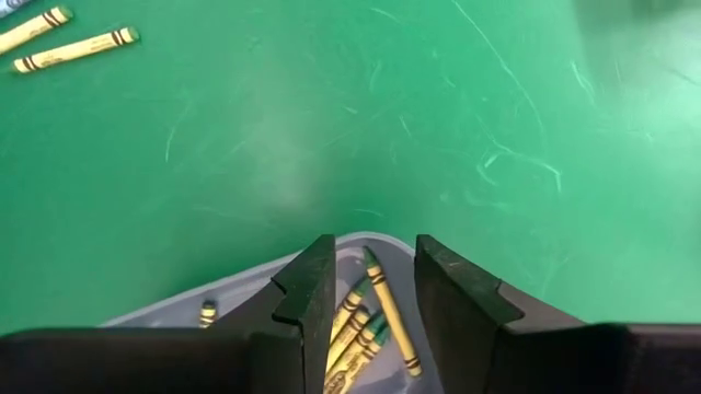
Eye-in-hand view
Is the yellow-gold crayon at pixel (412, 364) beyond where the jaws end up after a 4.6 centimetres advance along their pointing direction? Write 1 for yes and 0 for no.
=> 1
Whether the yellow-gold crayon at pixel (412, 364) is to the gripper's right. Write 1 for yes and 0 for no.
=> 1
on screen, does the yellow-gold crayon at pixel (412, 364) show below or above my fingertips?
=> below
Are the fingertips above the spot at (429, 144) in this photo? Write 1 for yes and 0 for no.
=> 0
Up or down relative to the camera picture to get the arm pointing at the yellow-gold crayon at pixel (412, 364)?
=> down
